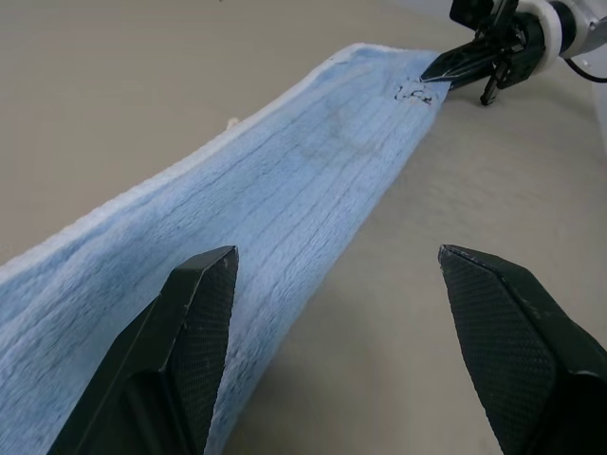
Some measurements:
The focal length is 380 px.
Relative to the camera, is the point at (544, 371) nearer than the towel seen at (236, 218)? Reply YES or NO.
YES
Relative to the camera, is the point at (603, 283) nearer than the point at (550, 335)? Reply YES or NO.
NO
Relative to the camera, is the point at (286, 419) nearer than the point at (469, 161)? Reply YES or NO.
YES
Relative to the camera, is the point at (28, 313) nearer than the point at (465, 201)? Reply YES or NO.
YES
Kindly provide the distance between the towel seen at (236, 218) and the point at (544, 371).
139 mm
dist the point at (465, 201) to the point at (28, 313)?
224 mm
